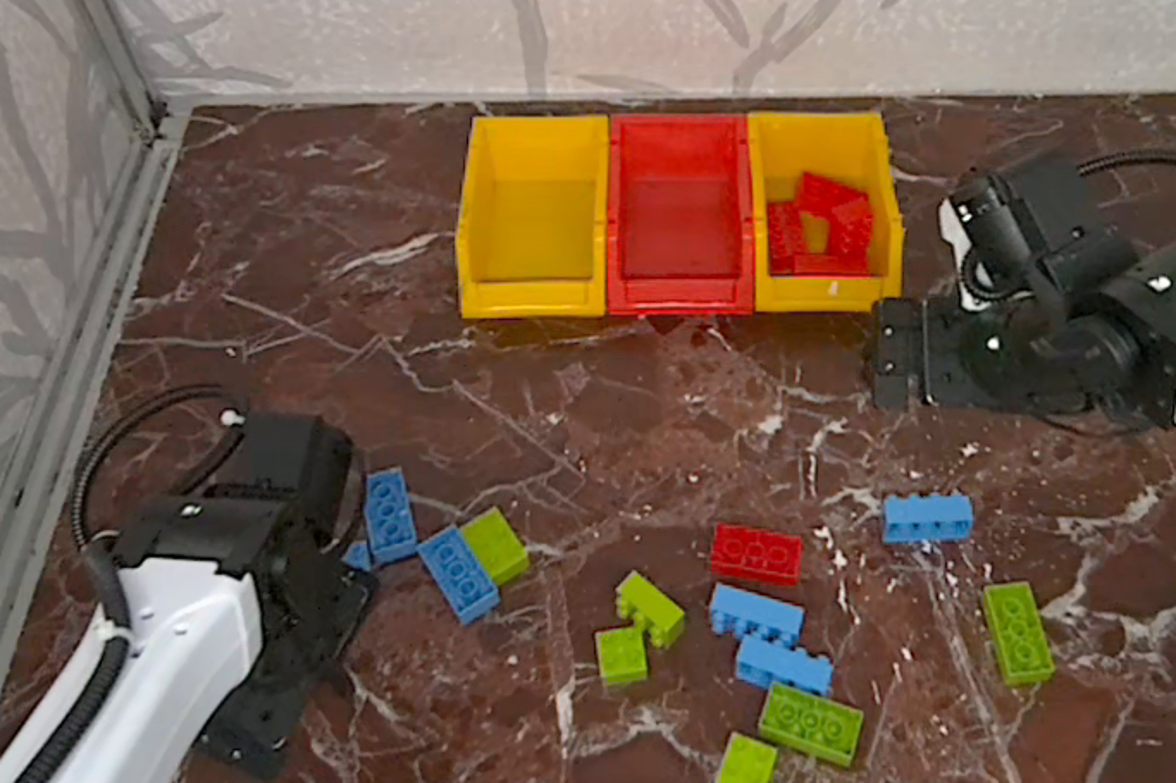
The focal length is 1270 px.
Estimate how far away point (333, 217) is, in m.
1.146
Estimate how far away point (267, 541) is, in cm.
59.8
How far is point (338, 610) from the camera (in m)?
0.767
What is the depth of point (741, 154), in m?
1.085
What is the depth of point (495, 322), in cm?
106.2
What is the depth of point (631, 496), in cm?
96.9
